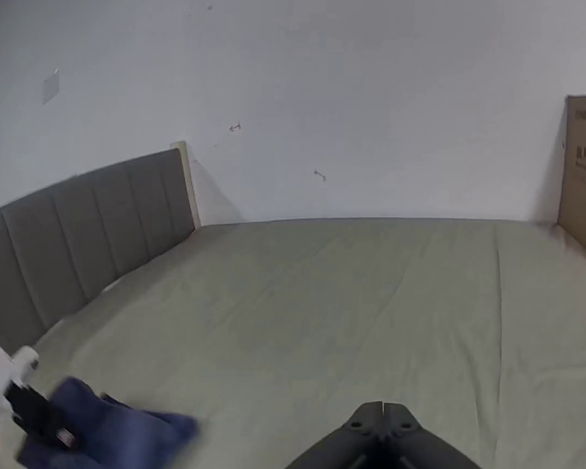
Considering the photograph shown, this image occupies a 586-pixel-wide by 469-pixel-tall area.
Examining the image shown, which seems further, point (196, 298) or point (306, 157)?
point (306, 157)

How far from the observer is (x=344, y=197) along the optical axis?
1155mm

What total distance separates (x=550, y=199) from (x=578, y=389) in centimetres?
90.9

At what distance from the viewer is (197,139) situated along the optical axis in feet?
4.213

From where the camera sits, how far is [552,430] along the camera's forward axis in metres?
0.220

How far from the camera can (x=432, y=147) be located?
98.7 cm

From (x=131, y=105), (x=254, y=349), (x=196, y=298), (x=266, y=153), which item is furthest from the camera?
(x=131, y=105)

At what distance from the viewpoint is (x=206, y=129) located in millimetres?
1258

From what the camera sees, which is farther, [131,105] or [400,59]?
[131,105]

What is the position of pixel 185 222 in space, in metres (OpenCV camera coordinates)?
(-0.453, -0.059, 1.288)

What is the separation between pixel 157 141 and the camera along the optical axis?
135.6 cm

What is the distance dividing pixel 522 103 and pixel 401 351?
97.3 centimetres

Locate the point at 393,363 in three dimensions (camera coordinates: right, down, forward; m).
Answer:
(0.141, 0.187, 0.407)

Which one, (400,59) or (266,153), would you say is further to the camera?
(266,153)

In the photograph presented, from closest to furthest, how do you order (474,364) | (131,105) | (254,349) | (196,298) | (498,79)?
(474,364) < (254,349) < (196,298) < (498,79) < (131,105)

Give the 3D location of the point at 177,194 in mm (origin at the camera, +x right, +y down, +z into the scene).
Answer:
(-477, -169, 1246)

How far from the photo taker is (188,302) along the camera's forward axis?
2.295ft

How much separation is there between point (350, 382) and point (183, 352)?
0.308 meters

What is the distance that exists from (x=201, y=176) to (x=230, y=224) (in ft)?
0.814

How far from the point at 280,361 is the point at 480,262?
0.530 meters

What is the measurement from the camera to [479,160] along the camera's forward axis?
0.938m

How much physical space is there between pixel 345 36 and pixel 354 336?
997mm

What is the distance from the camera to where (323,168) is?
1.148 metres
